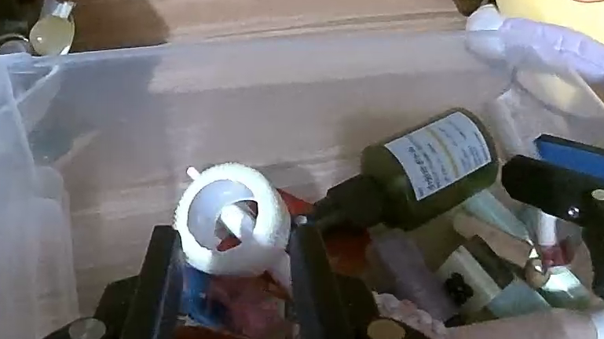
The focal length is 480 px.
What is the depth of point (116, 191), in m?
0.211
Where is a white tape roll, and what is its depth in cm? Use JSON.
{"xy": [215, 194], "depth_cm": 16.8}
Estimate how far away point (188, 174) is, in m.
0.221
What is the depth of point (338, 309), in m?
0.084
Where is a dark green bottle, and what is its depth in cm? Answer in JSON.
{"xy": [416, 176], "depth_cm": 18.2}
